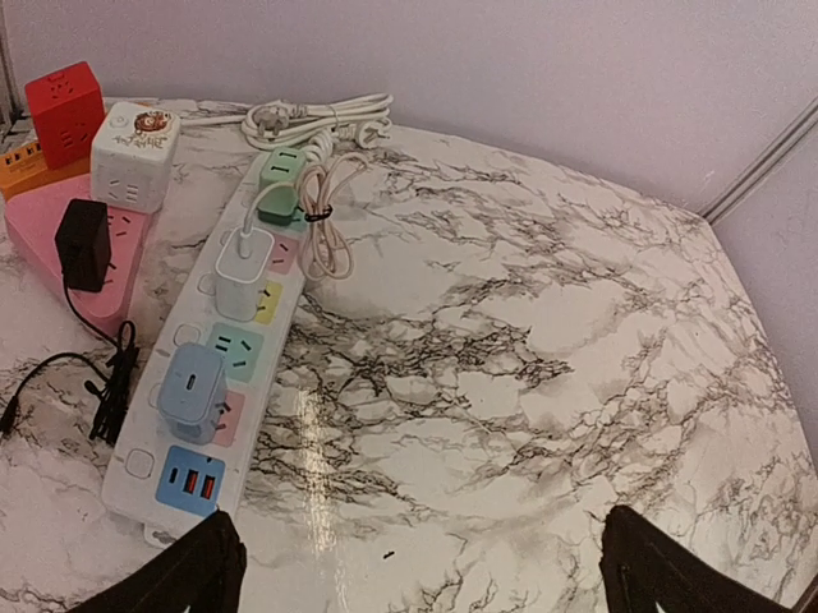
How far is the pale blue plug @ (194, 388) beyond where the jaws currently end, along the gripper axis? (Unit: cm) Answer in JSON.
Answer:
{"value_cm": 9.6}
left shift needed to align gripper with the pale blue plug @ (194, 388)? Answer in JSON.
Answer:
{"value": true}
